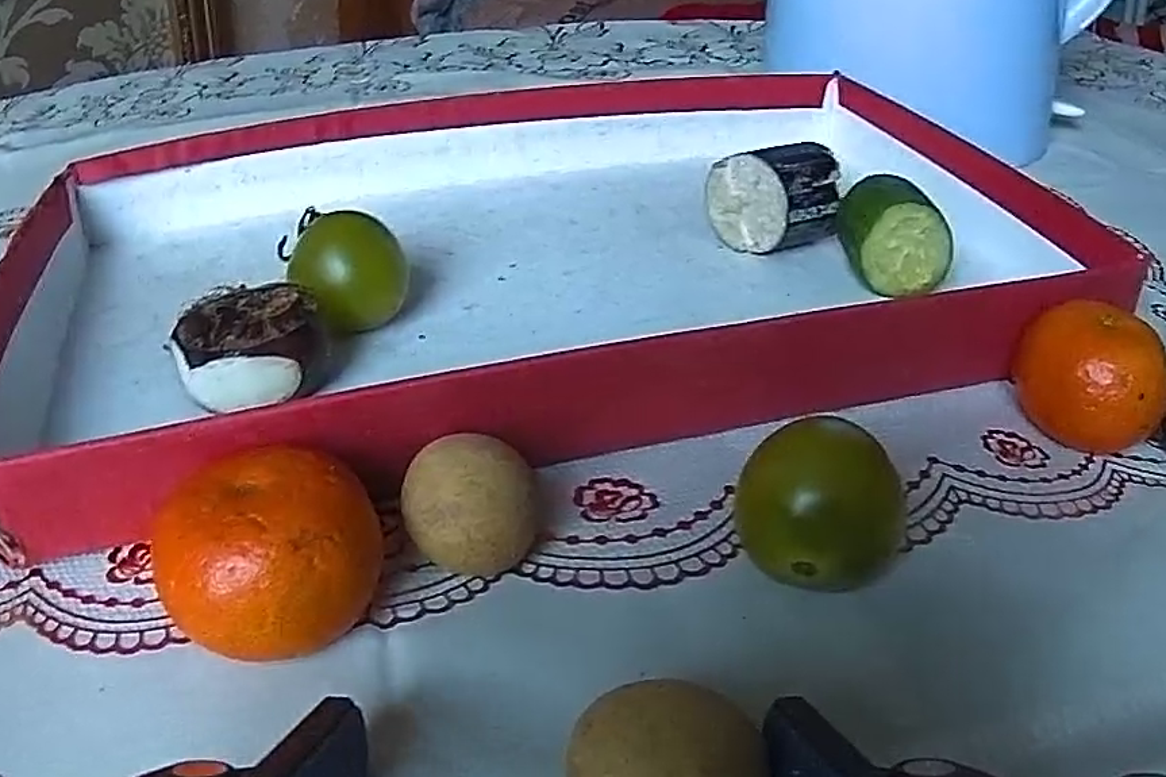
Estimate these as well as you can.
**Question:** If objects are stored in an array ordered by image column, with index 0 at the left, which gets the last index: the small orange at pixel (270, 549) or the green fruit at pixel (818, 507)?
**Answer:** The green fruit.

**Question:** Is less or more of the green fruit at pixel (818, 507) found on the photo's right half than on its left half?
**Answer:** More.

